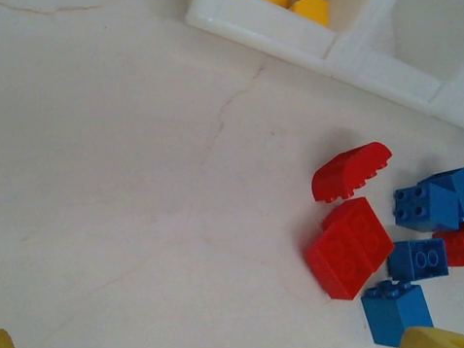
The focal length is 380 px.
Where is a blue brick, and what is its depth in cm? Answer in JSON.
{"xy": [426, 207], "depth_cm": 30.5}
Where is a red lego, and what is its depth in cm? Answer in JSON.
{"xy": [346, 173], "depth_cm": 26.7}
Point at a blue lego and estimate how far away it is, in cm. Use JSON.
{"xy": [396, 306], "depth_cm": 27.1}
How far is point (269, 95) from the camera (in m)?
0.29
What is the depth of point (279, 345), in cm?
25.7
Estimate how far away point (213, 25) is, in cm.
23.6
